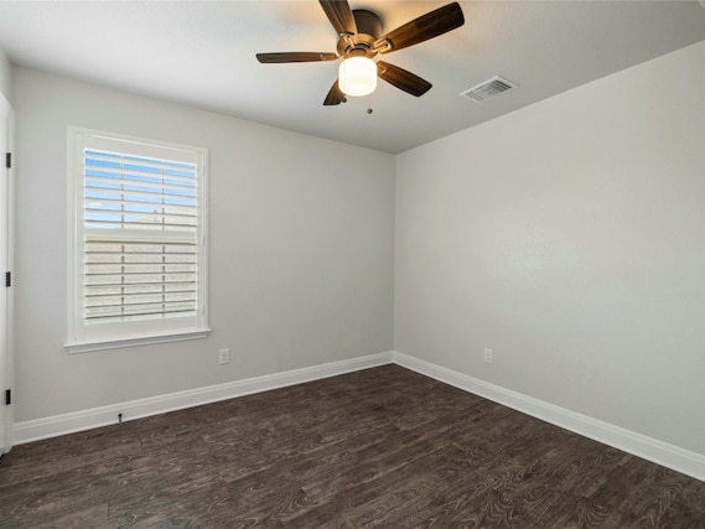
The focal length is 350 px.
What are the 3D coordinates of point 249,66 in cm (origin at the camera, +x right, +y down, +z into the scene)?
(-71, -136, 234)

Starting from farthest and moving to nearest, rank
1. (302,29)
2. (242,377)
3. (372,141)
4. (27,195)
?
(372,141), (242,377), (27,195), (302,29)

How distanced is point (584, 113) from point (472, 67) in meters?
1.00

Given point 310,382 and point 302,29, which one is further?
point 310,382

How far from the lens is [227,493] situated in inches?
75.8

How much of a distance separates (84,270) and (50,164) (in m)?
0.80

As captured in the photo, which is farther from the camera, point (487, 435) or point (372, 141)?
point (372, 141)

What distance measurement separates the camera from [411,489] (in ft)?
6.65

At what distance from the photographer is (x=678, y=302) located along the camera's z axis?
2.35 m

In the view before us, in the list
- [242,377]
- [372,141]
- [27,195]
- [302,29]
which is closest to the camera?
[302,29]

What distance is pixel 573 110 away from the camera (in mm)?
2787

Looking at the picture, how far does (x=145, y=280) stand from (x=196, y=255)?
17.8 inches

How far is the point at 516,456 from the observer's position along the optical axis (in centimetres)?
241

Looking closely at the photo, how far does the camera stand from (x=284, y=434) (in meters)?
2.59

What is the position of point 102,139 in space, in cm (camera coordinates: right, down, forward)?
(-193, -96, 257)

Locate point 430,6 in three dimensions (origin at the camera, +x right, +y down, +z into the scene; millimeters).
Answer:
(405, -1353, 1846)

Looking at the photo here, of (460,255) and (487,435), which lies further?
(460,255)

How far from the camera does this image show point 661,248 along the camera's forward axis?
241cm

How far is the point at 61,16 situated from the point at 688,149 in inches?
150

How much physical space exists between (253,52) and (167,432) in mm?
2758

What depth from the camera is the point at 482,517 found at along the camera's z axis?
184 centimetres

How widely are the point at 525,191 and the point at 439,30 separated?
190 cm

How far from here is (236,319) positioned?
3258 millimetres
